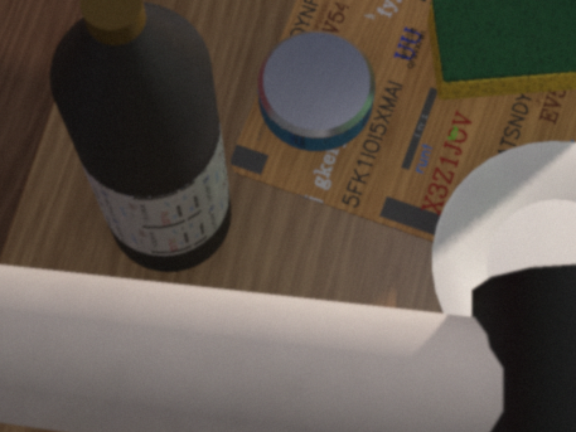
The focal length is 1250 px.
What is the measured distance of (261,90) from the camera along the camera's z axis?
0.900m

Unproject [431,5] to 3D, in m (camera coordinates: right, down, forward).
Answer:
(0.106, -0.156, 0.926)

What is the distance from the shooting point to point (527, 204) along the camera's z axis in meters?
0.901

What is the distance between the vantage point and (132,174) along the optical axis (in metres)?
0.709

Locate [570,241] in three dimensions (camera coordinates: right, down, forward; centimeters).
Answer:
(20.3, 1.8, 89.2)

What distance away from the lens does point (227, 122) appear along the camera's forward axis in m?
0.930

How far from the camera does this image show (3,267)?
504 millimetres

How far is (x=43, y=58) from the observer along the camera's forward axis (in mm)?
1813

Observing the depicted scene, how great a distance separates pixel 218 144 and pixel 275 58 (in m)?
0.166

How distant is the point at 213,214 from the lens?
2.723ft

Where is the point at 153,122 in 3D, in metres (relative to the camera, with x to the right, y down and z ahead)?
(-0.071, -0.049, 0.664)

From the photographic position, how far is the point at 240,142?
0.922 meters

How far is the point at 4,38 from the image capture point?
1.824 m
